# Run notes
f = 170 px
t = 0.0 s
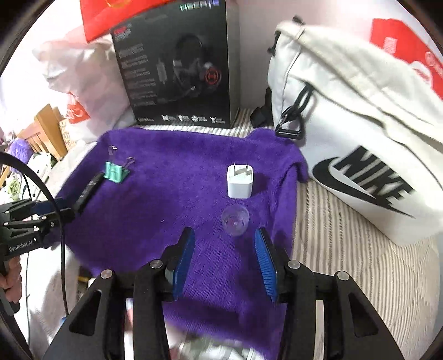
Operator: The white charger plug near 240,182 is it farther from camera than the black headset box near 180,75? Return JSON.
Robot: {"answer": false}
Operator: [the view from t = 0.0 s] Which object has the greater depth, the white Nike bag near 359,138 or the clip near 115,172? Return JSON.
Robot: {"answer": "clip"}
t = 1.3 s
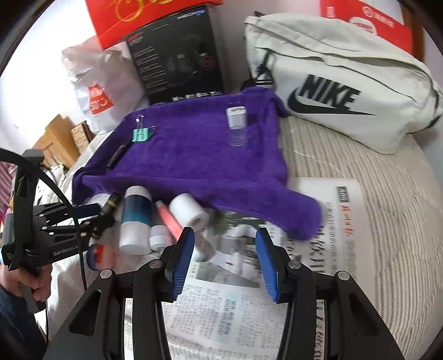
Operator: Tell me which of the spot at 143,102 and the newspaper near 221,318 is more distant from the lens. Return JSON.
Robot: {"answer": "spot at 143,102"}
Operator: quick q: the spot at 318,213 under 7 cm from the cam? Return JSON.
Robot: {"answer": false}
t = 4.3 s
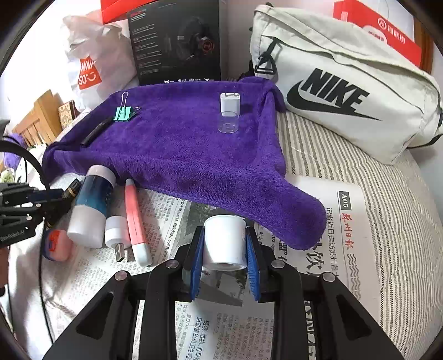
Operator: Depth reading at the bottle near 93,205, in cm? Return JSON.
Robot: {"answer_cm": 10.9}
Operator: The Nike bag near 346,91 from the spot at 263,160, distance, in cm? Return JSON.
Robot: {"answer_cm": 16.9}
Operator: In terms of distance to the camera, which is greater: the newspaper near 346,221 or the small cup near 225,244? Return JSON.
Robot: {"answer": "newspaper"}
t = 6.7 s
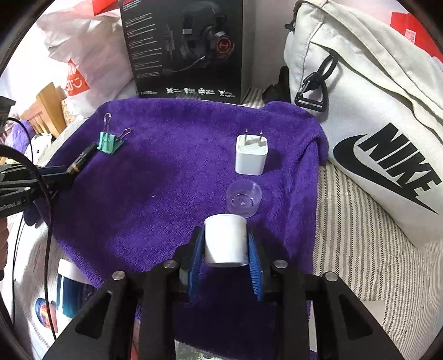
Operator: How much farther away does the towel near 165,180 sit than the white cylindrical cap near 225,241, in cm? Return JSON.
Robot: {"answer_cm": 6.1}
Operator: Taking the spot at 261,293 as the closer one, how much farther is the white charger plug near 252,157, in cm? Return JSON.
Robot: {"answer_cm": 7.8}
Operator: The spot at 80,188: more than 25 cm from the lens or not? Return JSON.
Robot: {"answer": false}
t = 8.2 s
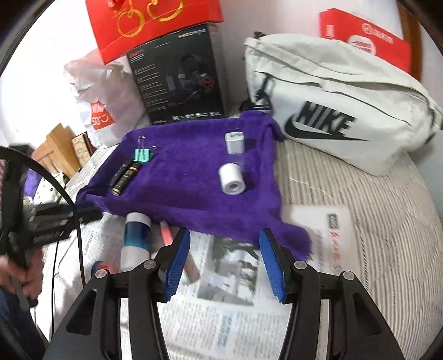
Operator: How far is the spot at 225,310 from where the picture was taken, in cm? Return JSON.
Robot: {"answer_cm": 13.9}
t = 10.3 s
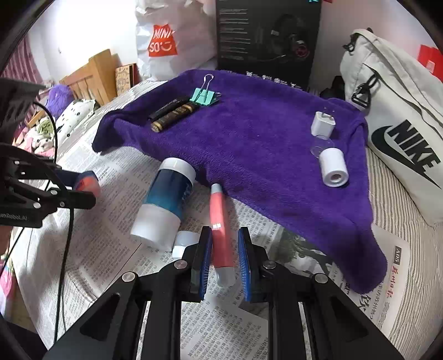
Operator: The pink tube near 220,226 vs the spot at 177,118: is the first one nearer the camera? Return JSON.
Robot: {"answer": true}
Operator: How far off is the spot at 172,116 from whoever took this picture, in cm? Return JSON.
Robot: {"answer_cm": 22.0}
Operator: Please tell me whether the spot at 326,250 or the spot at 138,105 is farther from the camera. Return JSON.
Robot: {"answer": "spot at 138,105"}
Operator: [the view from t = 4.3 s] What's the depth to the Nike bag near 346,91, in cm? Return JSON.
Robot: {"answer_cm": 15.3}
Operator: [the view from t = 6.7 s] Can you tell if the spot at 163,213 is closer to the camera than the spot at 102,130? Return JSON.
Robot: {"answer": true}
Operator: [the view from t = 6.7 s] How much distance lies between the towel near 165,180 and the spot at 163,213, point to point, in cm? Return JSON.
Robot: {"answer_cm": 3.6}
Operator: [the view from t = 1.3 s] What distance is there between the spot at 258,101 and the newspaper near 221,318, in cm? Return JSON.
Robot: {"answer_cm": 30.7}
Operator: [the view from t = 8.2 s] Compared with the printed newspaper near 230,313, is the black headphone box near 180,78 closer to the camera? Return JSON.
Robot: {"answer": false}
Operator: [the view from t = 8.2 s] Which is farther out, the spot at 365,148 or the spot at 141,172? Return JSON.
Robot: {"answer": "spot at 141,172"}
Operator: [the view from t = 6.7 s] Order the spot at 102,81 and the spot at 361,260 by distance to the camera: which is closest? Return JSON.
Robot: {"answer": "spot at 361,260"}
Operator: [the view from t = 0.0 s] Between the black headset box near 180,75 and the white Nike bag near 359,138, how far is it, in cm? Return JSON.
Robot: {"answer_cm": 25.8}
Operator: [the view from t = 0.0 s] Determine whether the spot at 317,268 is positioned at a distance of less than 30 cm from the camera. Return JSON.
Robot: {"answer": true}
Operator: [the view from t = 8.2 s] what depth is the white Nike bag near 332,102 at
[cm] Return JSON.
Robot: {"answer_cm": 18.4}
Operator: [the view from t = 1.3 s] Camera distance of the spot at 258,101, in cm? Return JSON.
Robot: {"answer_cm": 26.3}
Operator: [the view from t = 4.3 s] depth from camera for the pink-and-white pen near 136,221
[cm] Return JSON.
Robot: {"answer_cm": 11.9}
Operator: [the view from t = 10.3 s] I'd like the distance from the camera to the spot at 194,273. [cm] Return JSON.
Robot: {"answer_cm": 7.2}
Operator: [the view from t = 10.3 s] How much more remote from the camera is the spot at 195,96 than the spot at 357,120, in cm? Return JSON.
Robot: {"answer_cm": 7.7}
